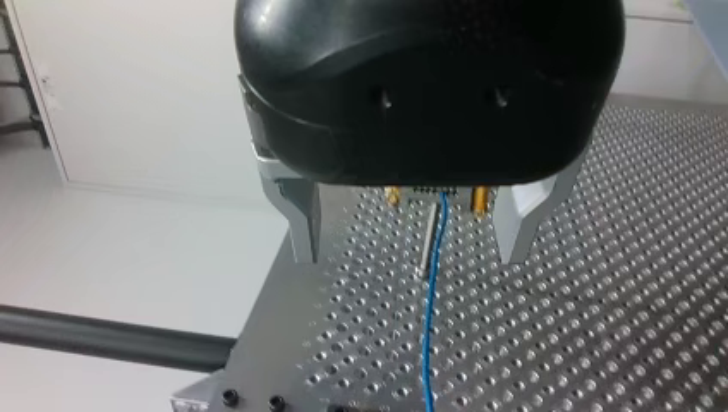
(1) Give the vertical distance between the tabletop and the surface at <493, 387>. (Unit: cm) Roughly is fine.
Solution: It's 0 cm up.
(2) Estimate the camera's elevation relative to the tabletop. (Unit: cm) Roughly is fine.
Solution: The camera is at 30 cm.
